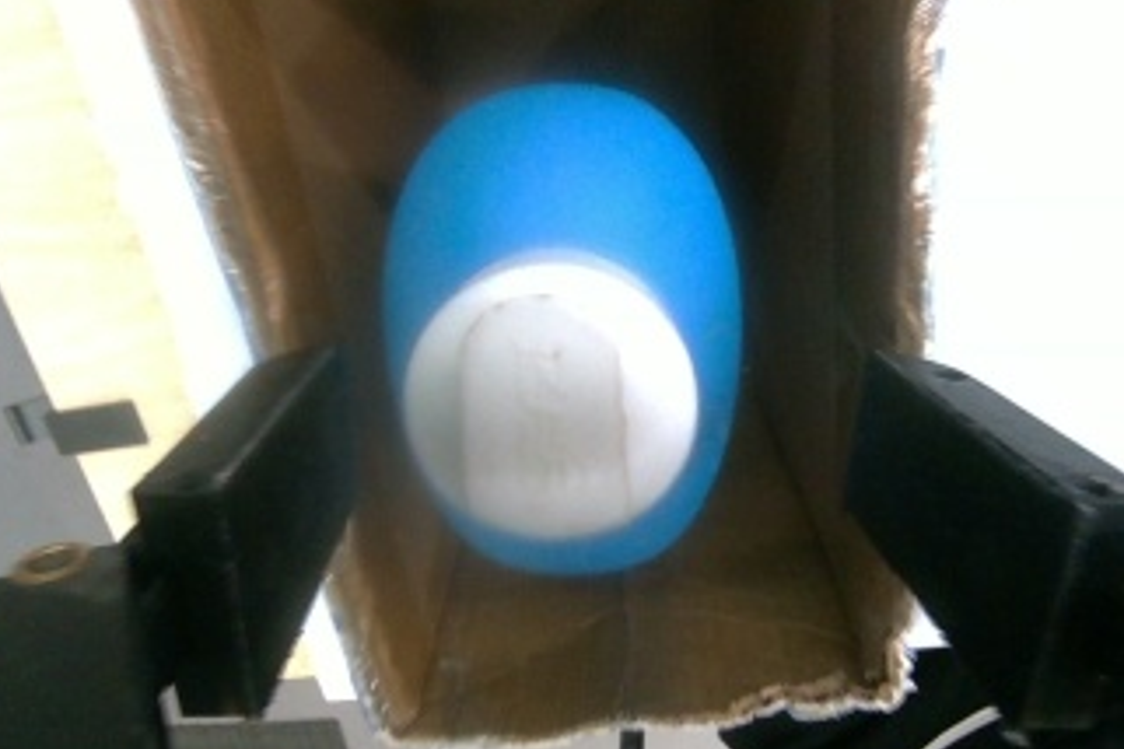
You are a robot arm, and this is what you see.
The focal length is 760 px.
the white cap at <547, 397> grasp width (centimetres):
3.3
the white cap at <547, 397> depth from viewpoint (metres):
0.081
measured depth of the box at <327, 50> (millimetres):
150
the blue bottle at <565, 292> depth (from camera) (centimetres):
7.9
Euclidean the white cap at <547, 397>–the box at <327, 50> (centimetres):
10.4
